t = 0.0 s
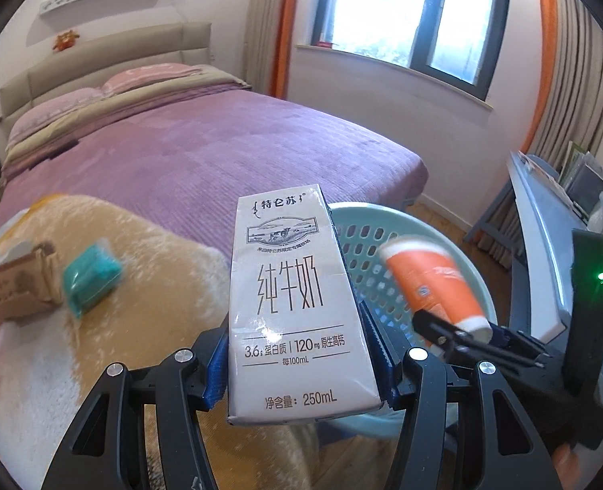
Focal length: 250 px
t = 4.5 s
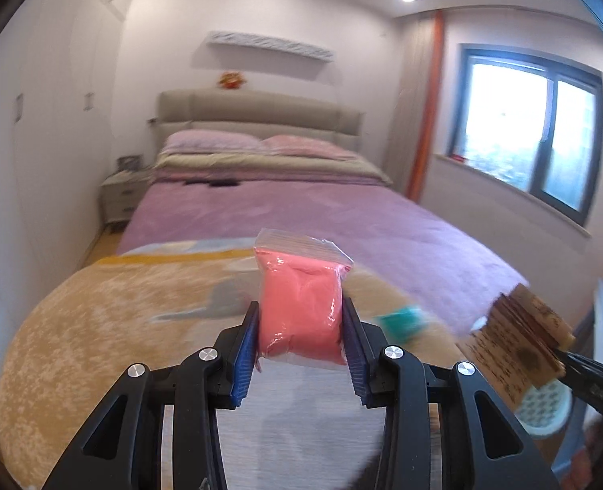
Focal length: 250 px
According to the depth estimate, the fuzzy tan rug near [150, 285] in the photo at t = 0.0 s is 15.0cm from the camera.
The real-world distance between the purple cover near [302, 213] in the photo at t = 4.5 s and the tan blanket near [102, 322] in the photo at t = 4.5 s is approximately 93.5cm.
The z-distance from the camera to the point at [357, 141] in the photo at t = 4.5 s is 228.1cm.
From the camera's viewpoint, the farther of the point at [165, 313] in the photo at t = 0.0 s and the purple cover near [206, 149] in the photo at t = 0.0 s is the purple cover near [206, 149] in the photo at t = 0.0 s.
